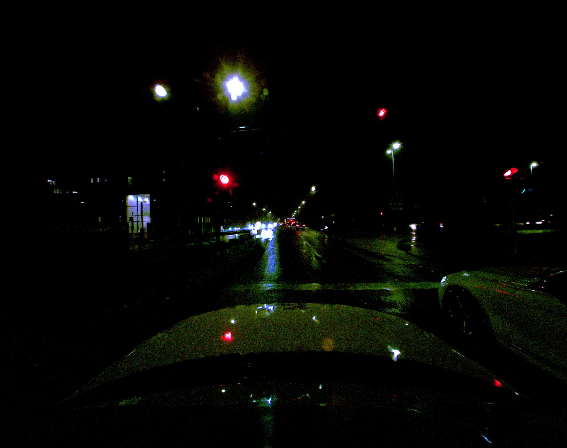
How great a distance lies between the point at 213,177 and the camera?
28.7ft

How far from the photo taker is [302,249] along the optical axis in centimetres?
1249

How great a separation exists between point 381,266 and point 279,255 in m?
4.57

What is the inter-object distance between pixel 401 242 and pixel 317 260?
9607 mm

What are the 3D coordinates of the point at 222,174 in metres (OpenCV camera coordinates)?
(-2.68, -1.98, 8.81)

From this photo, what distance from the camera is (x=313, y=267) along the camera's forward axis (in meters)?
7.41

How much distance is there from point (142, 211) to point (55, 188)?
30.4 meters

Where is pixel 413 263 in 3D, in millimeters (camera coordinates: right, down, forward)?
(4493, 1445, 7538)

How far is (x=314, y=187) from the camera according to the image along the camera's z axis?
5335cm

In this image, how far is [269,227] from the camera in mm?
42363

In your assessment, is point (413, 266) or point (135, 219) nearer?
point (413, 266)

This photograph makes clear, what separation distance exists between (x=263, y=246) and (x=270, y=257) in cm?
431

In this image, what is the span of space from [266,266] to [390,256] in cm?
549

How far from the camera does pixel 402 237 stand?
722 inches

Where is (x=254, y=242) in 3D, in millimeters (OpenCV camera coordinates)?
(-2172, 1327, 14198)

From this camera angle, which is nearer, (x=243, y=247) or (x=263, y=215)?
(x=243, y=247)

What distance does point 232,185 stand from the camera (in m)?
8.76

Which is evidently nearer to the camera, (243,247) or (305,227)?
(243,247)

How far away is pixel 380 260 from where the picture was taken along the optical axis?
8.48m

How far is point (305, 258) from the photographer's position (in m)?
9.20

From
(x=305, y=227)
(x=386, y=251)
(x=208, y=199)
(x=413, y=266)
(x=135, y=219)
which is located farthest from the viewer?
(x=208, y=199)

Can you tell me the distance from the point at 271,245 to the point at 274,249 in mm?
2291

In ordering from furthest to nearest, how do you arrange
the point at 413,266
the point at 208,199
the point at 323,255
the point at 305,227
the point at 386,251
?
the point at 208,199
the point at 305,227
the point at 386,251
the point at 323,255
the point at 413,266
